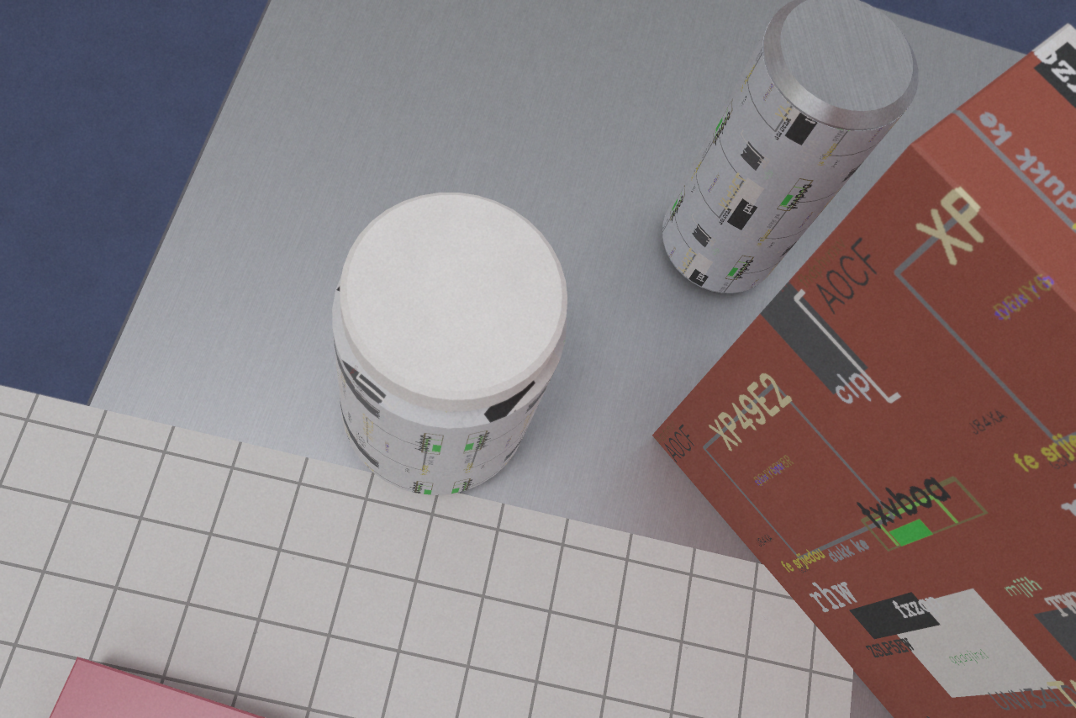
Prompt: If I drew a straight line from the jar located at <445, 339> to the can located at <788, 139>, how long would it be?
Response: 13 cm

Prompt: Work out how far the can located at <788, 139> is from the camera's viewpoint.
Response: 33 cm

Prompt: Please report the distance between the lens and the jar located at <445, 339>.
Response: 29 cm

